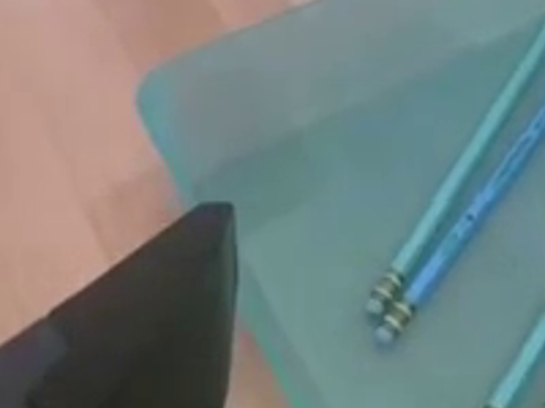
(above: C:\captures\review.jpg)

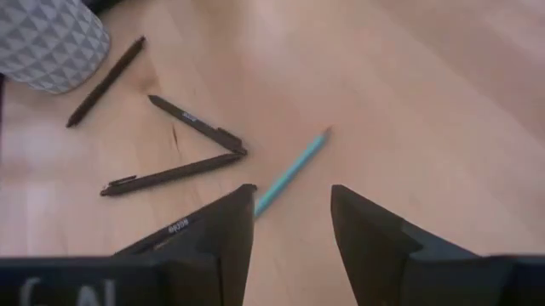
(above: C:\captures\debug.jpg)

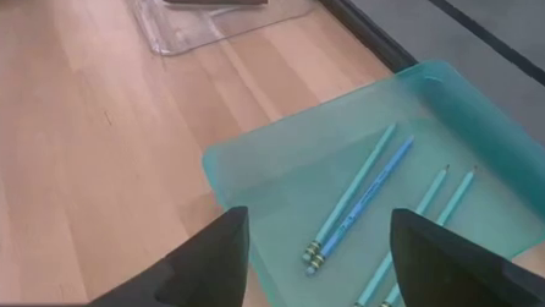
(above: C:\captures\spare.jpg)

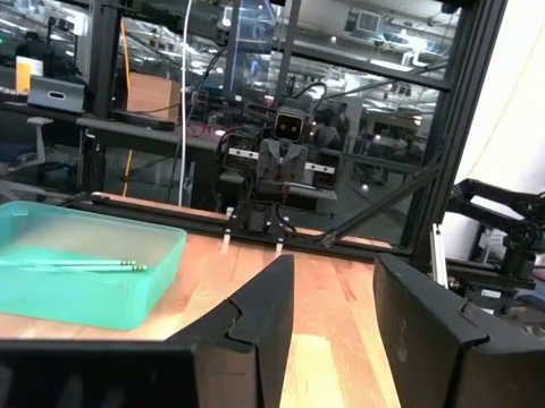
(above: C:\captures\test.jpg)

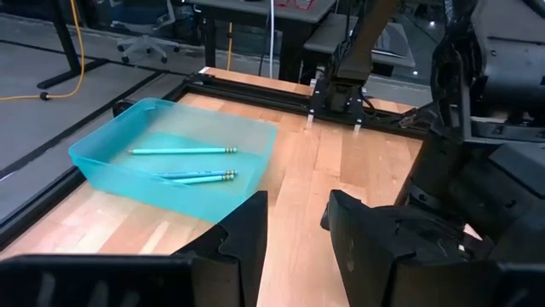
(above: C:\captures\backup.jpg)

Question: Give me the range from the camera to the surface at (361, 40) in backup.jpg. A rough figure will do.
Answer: 19 inches

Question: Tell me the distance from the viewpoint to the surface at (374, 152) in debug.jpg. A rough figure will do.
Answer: 8 inches

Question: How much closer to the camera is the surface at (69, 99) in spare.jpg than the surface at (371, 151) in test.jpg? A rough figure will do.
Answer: 95 inches

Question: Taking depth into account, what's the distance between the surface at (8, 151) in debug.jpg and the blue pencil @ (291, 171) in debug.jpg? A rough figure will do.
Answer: 14 inches

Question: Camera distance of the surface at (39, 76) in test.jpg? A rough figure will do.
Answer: 74 inches

